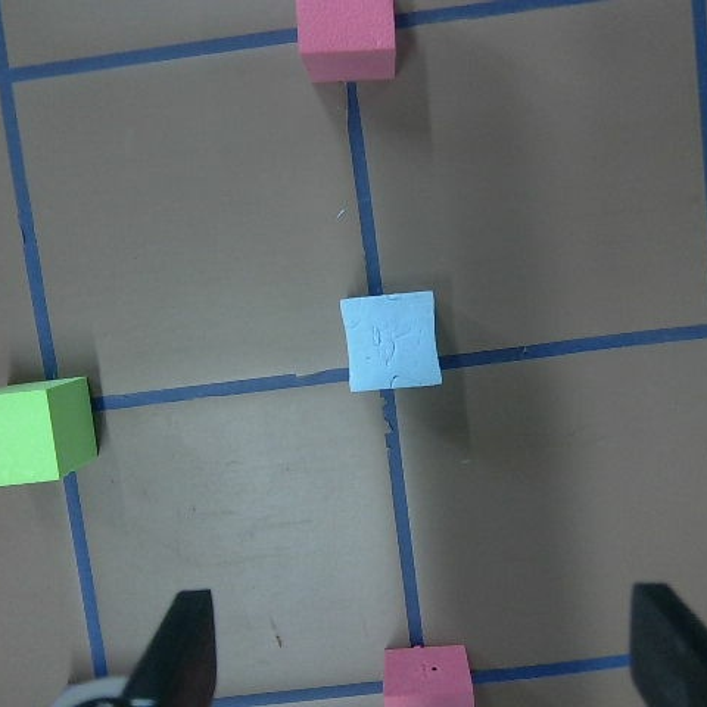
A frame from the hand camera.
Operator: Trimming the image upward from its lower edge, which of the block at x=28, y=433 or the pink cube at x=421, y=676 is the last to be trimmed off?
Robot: The block.
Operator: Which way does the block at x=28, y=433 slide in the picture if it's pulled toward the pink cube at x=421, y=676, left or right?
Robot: Right.
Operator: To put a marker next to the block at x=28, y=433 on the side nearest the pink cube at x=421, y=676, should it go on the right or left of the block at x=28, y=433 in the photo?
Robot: Right.
